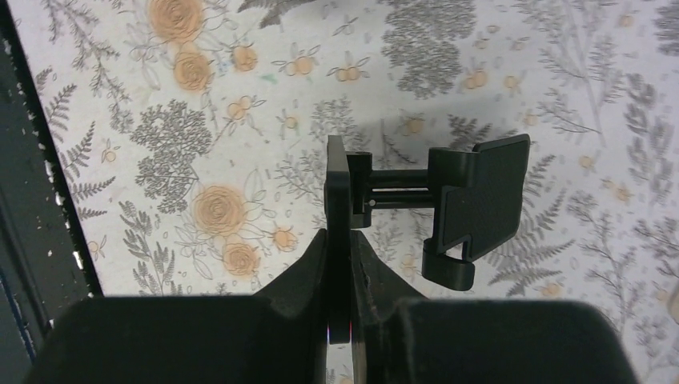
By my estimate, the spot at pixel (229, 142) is 262 millimeters from the camera.
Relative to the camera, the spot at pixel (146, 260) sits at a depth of 272 millimeters.
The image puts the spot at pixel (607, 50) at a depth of 260 millimeters.
